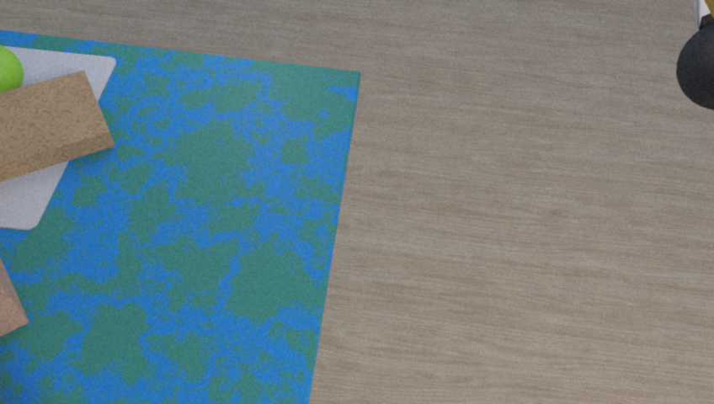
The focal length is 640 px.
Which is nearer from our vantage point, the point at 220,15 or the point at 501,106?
the point at 501,106

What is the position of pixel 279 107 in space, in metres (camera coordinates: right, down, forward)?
(-0.090, -0.110, 0.740)

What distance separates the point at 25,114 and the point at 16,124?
1.5 cm

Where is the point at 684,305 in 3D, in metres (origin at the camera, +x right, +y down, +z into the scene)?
(0.797, 0.253, 1.548)

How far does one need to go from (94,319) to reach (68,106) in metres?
0.252

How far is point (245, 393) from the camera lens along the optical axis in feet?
1.747

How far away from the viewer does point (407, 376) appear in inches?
55.15

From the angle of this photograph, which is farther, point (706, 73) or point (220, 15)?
point (220, 15)

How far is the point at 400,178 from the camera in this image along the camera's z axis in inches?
68.66

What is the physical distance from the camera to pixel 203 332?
0.564m

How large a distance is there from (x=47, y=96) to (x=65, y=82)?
27 millimetres

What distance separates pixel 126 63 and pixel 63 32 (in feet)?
4.850

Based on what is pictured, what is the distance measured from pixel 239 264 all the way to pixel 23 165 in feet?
0.820

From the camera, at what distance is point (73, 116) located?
67.8 cm

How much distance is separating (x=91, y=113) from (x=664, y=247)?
4.817 feet

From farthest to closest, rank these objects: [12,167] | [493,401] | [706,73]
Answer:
[493,401] → [12,167] → [706,73]

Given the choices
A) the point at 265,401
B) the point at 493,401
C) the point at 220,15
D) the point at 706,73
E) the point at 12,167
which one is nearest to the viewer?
the point at 706,73

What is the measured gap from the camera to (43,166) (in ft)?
2.165

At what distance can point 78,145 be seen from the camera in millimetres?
662

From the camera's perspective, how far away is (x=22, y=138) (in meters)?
0.655

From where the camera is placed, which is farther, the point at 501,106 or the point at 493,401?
the point at 501,106

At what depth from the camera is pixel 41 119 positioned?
2.205ft

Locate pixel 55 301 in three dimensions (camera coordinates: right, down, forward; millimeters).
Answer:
(-271, 90, 574)
